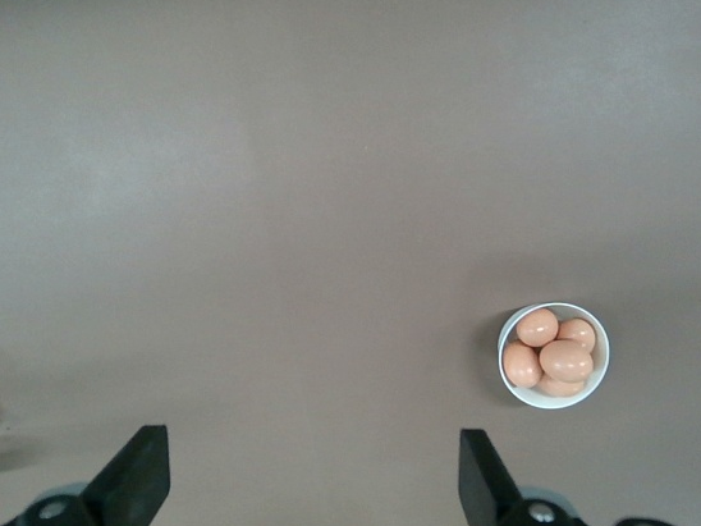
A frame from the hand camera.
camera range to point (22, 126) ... 54.4 cm.
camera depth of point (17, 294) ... 57.6 cm.
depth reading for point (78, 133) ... 54.4 cm.
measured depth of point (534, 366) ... 52.0 cm.
